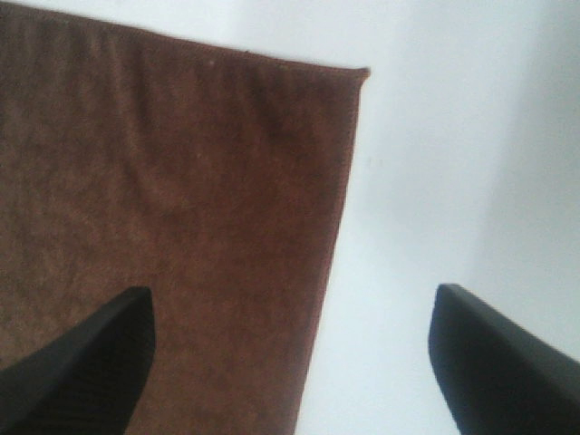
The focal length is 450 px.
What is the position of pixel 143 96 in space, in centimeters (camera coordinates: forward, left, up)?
(27.5, 8.9, 6.4)

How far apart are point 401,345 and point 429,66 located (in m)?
0.154

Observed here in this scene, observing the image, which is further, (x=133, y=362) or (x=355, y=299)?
(x=355, y=299)

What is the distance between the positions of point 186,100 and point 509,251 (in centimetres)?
19.9

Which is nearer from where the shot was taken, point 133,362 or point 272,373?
point 133,362

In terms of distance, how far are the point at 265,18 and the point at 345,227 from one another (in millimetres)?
125

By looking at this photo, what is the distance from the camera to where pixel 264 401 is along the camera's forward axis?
0.928 feet

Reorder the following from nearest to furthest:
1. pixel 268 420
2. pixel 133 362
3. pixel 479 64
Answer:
pixel 133 362 < pixel 479 64 < pixel 268 420

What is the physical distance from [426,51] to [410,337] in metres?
0.156

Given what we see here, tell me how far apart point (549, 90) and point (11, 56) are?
1.036ft

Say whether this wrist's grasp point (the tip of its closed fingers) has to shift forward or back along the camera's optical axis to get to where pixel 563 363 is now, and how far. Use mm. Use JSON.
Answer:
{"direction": "back", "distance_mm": 38}

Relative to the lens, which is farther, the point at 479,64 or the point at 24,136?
the point at 24,136

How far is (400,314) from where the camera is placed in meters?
0.257

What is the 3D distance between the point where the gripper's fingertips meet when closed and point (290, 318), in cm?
15.6

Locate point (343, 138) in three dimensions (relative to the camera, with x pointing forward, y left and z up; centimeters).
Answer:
(25.1, -3.0, 3.5)

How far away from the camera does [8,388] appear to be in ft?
0.234

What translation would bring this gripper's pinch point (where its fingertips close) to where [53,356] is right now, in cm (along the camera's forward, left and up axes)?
(-3.9, 4.3, 0.4)

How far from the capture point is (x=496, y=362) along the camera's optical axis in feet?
0.290

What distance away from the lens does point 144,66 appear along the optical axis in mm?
273

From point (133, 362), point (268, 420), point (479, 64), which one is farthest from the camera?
point (268, 420)

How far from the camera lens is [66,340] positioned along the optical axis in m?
0.088

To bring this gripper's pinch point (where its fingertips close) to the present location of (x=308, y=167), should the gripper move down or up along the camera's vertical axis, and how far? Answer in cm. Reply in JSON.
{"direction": "up", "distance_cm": 5.1}

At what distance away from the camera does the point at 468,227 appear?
243mm

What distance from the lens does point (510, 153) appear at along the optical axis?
9.18 inches

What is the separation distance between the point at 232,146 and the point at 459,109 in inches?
4.96

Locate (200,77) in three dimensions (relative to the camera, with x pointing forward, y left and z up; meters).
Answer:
(0.265, 0.052, 0.073)

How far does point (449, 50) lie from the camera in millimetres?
234
